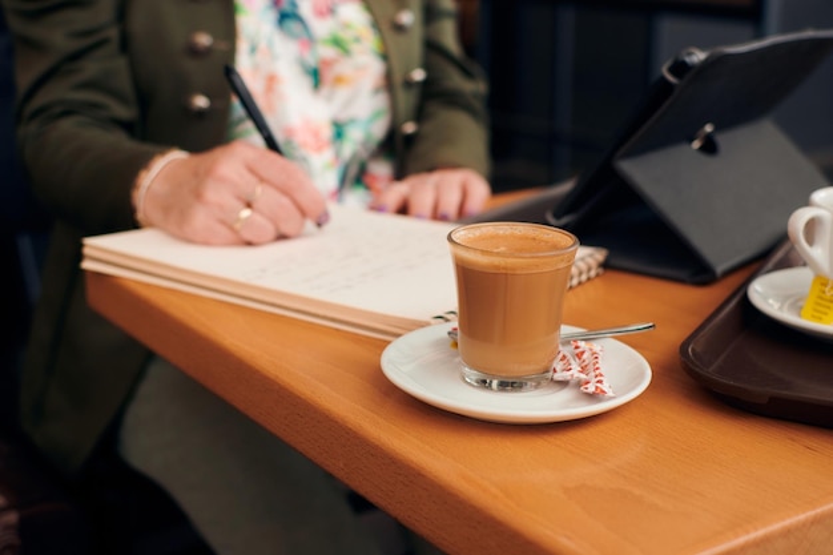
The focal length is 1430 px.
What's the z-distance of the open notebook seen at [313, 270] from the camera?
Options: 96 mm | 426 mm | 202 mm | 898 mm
898 mm
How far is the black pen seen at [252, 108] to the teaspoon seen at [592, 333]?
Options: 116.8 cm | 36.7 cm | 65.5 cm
36.7 cm
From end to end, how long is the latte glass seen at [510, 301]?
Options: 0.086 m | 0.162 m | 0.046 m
0.086 m
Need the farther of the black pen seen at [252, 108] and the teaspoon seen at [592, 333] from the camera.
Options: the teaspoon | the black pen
the black pen
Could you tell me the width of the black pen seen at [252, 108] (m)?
0.009 m
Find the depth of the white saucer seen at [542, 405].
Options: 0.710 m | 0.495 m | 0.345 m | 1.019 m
0.710 m
